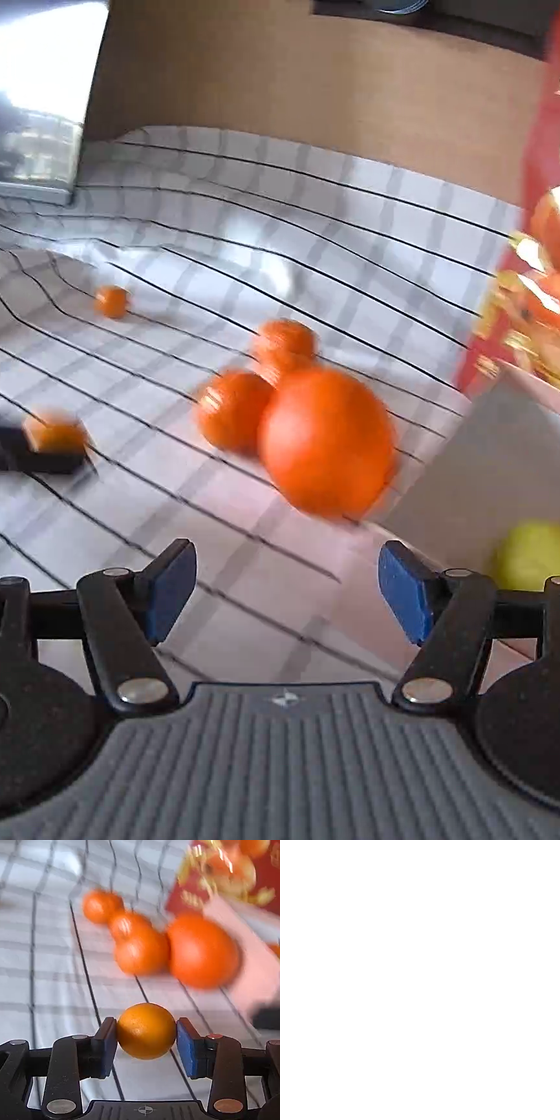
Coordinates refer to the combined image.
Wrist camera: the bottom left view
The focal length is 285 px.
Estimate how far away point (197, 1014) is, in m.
0.250
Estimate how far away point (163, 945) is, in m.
0.251
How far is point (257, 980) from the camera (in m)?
0.257
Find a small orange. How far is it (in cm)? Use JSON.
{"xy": [146, 1031], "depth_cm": 12.8}
